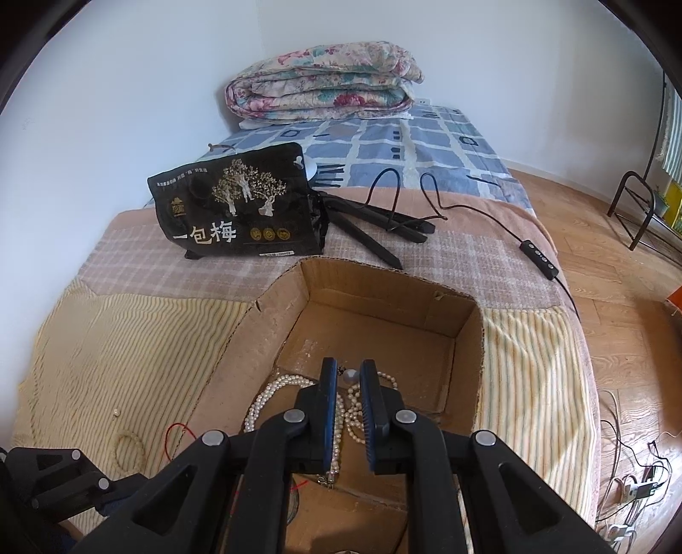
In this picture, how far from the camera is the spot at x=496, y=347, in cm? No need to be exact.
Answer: 22 cm
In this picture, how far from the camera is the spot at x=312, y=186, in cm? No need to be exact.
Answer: 47 cm
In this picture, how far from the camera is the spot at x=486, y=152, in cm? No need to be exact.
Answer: 59 cm
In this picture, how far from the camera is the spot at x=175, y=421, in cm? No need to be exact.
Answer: 20 cm
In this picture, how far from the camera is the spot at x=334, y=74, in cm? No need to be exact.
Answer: 67 cm
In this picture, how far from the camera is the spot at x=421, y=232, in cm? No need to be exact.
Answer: 33 cm
